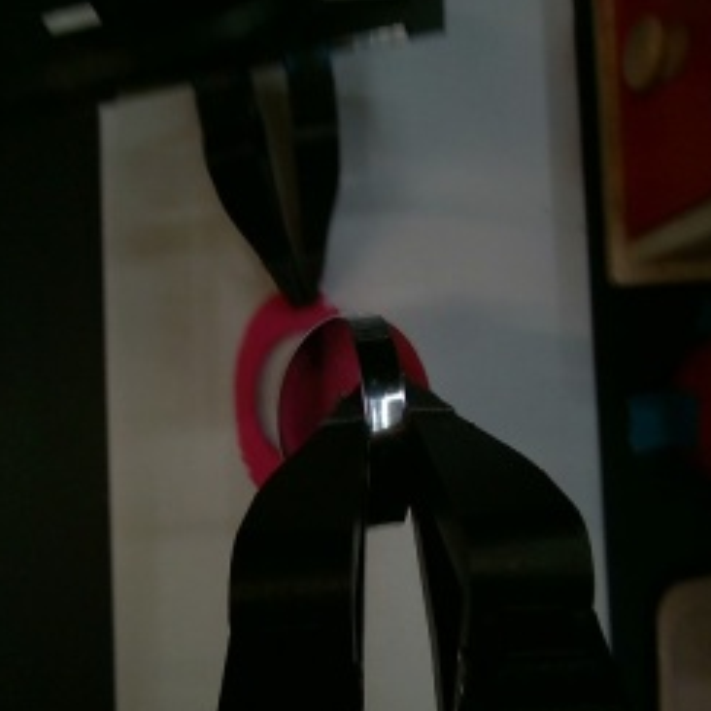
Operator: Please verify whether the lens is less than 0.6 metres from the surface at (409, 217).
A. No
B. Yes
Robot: B. Yes
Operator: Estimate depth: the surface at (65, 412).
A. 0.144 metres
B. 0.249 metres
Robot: B. 0.249 metres
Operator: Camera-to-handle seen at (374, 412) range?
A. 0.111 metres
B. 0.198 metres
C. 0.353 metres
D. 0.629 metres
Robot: A. 0.111 metres
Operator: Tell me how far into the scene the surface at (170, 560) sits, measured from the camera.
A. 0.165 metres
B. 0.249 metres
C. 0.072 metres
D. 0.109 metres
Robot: B. 0.249 metres
